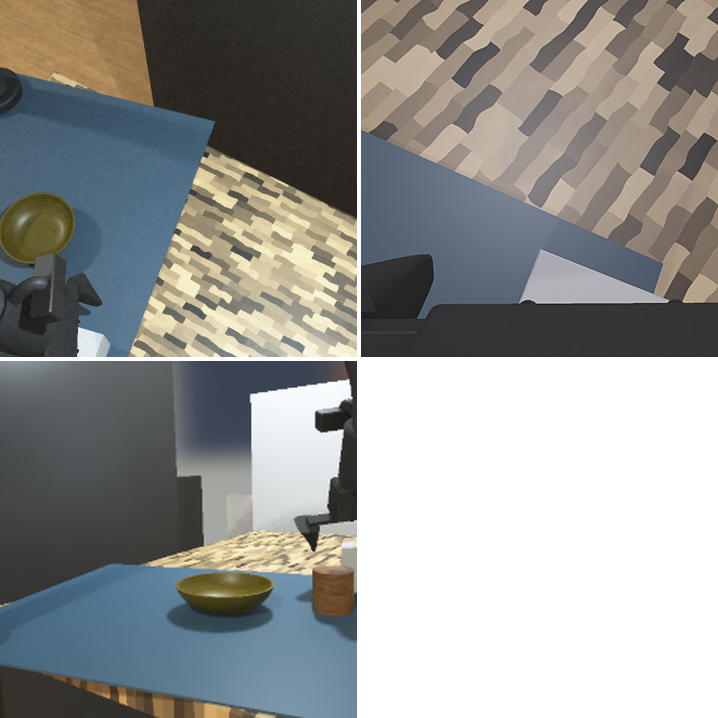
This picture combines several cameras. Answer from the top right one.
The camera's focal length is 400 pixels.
> depth of the surface at (x=395, y=209)
Measure in mm.
198 mm
> depth of the surface at (x=450, y=282)
Measure in mm.
188 mm
> depth of the surface at (x=392, y=16)
Measure in mm.
235 mm
